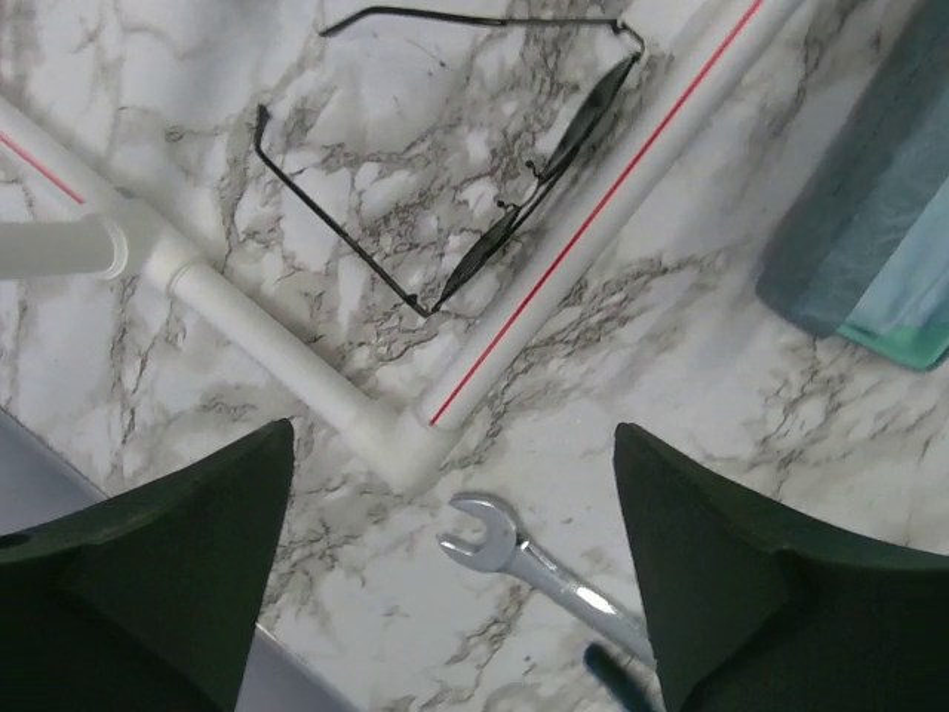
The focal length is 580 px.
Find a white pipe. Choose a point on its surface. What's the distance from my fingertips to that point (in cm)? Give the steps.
Where the fingertips would meet: pixel (453, 436), depth: about 14.9 cm
White pipe: pixel (700, 80), depth: about 22.9 cm
Ahead = object depth - fingertip depth = 22.9 - 14.9 = 8.0 cm
Right of the fingertips: about 9.4 cm
Down from the fingertips: about -13.1 cm
Total distance = sqrt(ahead^2 + right^2 + down^2) = sqrt(8.0^2 + 9.4^2 + (-13.1)^2) = 18.0 cm
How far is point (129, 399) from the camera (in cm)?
38.4
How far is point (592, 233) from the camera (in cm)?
25.5
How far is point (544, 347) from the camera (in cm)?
30.3
